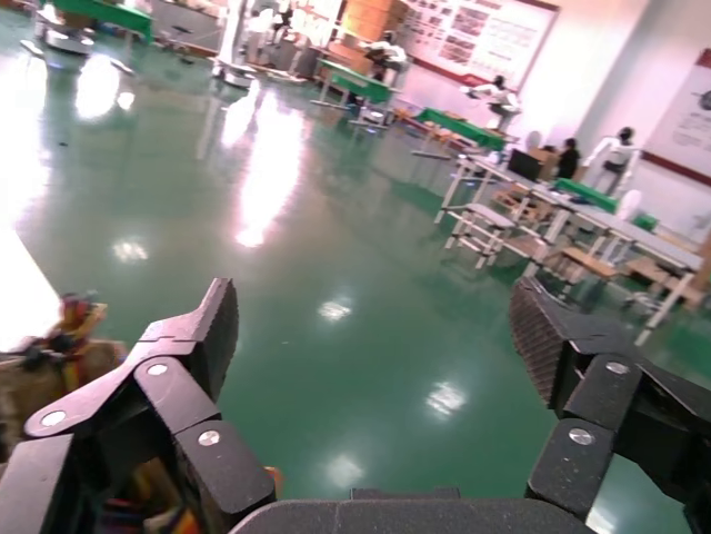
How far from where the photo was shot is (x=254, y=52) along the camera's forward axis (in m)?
5.950

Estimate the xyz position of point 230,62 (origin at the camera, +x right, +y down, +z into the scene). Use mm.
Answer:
(-1432, -2329, 5497)

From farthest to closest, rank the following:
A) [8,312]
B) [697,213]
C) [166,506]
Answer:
[697,213]
[8,312]
[166,506]

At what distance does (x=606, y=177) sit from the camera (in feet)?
16.789

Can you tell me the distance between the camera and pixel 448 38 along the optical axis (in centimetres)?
573.0

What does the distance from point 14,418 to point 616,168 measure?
5.657 metres

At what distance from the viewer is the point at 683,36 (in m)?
4.613

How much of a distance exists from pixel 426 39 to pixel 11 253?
5.870 meters

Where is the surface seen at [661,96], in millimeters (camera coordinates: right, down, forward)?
(2961, -1653, 4775)

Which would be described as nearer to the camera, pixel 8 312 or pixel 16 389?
pixel 16 389

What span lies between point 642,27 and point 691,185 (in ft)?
5.248

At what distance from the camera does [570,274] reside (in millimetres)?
3727

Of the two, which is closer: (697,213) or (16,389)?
(16,389)

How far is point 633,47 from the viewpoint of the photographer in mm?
4821

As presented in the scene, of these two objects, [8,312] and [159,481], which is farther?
[8,312]

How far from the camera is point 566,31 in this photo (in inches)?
198.99

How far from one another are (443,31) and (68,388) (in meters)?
6.189

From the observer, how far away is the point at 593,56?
4925mm

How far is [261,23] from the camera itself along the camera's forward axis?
18.945ft

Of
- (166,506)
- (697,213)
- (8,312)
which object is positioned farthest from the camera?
(697,213)

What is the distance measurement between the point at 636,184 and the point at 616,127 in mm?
615

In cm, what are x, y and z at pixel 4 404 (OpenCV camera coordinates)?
(-26.8, 10.5, 35.8)

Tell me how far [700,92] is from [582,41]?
3.904ft
